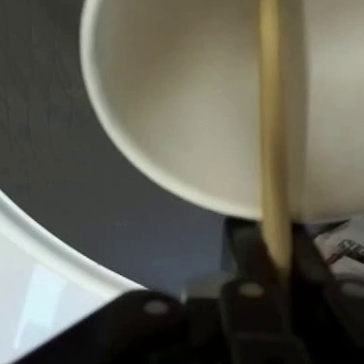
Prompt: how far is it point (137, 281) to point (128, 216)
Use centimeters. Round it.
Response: roughly 6 centimeters

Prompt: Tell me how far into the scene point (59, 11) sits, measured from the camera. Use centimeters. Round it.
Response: Point (59, 11) sits about 27 centimeters away.

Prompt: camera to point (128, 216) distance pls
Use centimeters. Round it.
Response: Roughly 36 centimeters from the viewpoint.

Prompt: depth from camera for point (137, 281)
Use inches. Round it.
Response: That's 16 inches.

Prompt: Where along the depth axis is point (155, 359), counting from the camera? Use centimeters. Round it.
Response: I'd estimate 11 centimeters.

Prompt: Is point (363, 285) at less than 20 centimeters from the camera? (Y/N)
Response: Y

